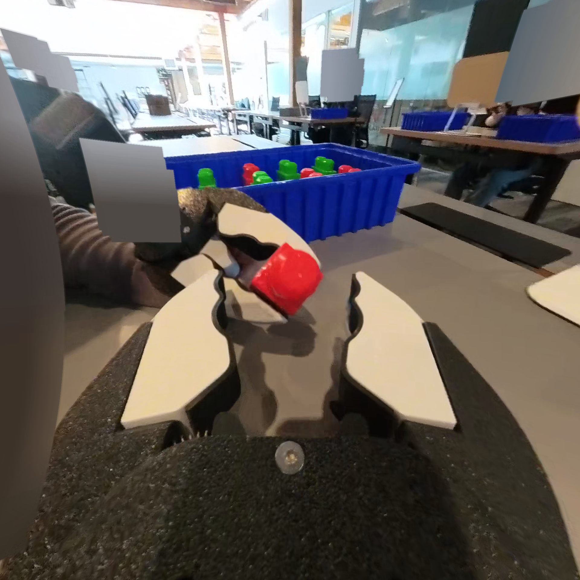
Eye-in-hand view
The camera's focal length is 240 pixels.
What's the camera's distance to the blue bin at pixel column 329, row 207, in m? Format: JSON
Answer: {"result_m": 0.379}
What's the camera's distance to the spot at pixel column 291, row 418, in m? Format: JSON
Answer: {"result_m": 0.179}
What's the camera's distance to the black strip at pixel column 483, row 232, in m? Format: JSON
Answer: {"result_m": 0.421}
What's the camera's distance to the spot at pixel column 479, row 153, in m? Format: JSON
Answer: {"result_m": 1.449}
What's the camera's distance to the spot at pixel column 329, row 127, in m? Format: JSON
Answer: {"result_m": 3.114}
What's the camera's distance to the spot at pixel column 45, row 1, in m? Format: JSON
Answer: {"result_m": 3.739}
